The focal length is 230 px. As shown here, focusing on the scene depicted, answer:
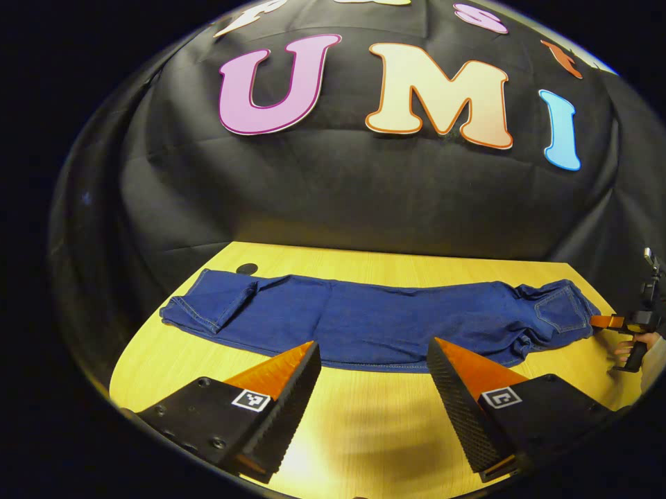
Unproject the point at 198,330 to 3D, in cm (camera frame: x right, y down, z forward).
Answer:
(-26.3, 16.6, 34.0)

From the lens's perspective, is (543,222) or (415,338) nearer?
(415,338)

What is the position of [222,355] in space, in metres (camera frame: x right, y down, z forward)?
(-0.195, 0.194, 0.300)

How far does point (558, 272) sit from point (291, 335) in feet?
2.535

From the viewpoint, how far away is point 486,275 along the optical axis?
1.527ft

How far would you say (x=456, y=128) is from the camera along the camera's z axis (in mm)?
348

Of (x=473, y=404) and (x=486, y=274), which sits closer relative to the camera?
(x=473, y=404)

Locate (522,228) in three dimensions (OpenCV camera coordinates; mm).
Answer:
(505, -71, 438)

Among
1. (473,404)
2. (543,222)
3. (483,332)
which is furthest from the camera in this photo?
(543,222)

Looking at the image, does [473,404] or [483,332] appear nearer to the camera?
[473,404]

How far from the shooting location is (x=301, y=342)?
33.1cm

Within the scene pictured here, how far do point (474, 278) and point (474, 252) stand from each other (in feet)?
0.321

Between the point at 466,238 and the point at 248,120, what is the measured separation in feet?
2.065

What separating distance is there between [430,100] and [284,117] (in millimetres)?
307

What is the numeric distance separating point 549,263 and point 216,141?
3.508ft

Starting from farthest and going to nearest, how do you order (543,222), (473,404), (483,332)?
(543,222)
(483,332)
(473,404)

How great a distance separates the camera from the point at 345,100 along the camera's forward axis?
0.357 meters

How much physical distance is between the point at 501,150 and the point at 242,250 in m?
0.726

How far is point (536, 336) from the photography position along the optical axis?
0.229 m

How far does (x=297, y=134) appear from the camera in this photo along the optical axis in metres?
0.416

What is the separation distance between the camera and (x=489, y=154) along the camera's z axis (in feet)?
1.188

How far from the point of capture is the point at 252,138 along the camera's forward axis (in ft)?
1.419

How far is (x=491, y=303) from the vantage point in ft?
1.084
